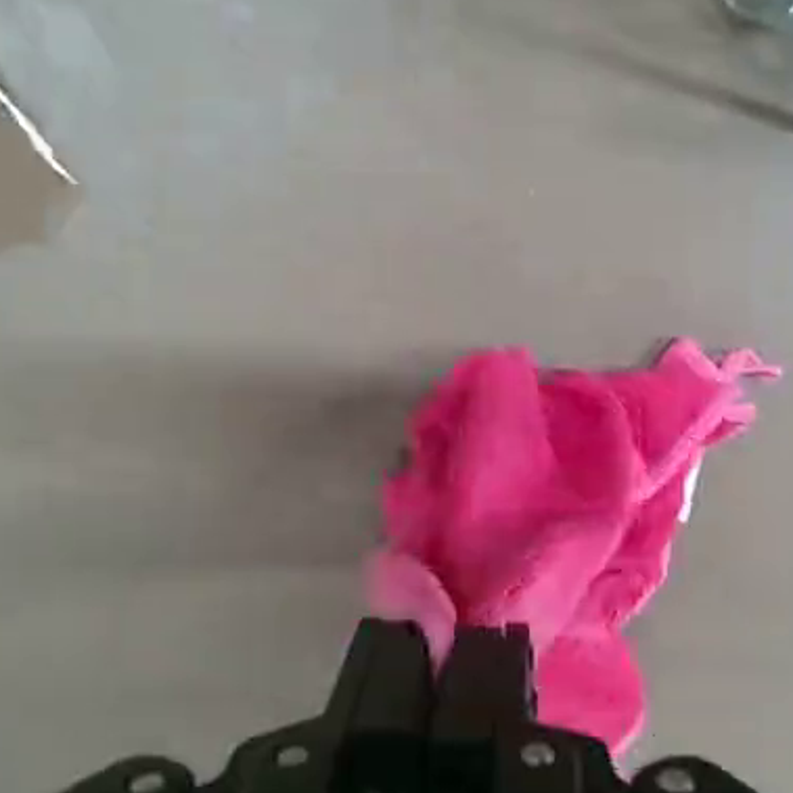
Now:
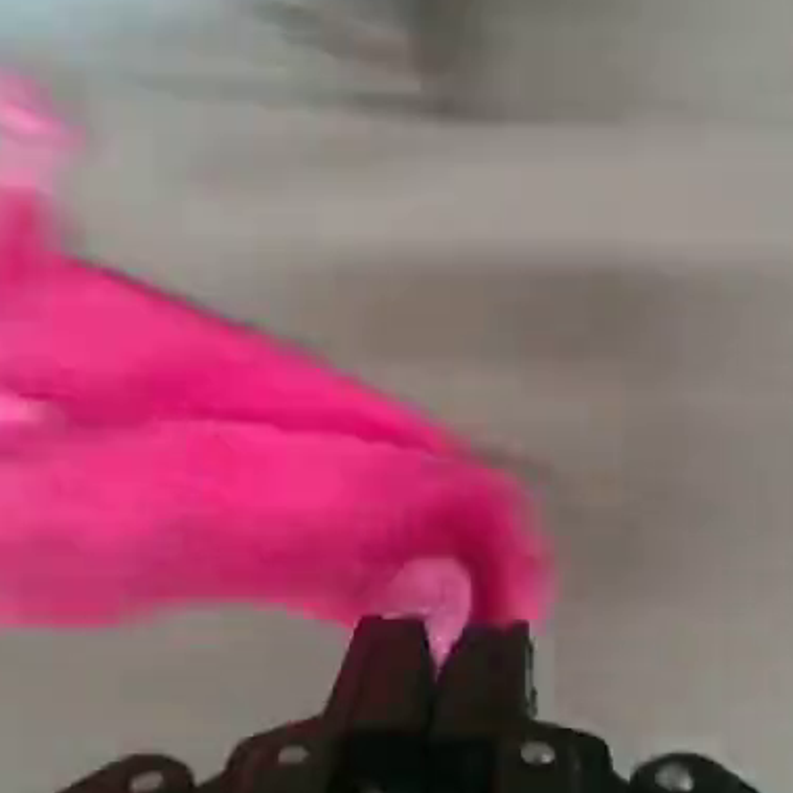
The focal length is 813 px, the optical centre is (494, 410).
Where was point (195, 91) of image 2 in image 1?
[648, 72]
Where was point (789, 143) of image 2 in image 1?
out of view
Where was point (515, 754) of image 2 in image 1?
on the gripper
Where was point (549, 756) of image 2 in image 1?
on the gripper
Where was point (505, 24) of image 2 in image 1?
out of view
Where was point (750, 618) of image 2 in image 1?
out of view
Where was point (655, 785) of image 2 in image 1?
on the gripper
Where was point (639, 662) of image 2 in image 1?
out of view
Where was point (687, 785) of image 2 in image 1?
on the gripper
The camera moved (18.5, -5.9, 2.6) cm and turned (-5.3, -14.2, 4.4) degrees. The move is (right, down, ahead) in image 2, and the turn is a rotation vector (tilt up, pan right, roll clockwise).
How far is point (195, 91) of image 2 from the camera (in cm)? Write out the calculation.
Match in image 1: (648, 72)
Lens distortion: small
With the camera's turn undone = (648, 72) rotated by (5.3, 14.2, -4.4) degrees = (851, -73)
Disparity in x = 851 - 195 = 656 px
Pixels from centre = 851 - 494 = 357 px
Depth = (focal length * move right - pixels from centre * move ahead) / disparity = (813 * 18.5 - 357 * 2.6) / 656 = (15040.5 - 928.2) / 656 = 14112.3 / 656 = 21.5 cm
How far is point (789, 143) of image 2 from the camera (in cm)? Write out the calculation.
Match in image 1: out of view, so can't triangulate
Estimated depth ~ 23.1 cm
